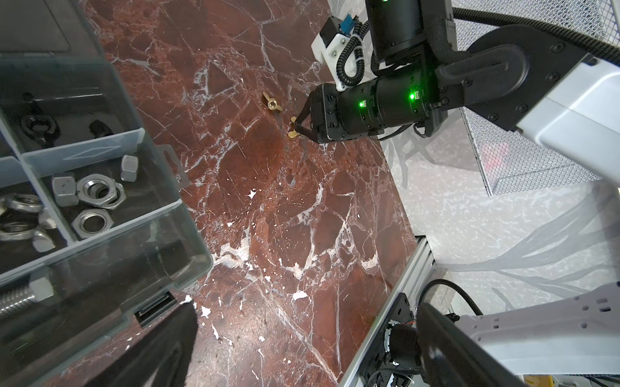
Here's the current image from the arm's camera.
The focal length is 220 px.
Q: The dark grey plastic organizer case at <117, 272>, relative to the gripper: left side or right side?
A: Pretty sure it's left.
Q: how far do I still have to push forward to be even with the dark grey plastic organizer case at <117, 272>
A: About 0.090 m.
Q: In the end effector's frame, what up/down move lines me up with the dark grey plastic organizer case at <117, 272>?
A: Go 0.064 m down.
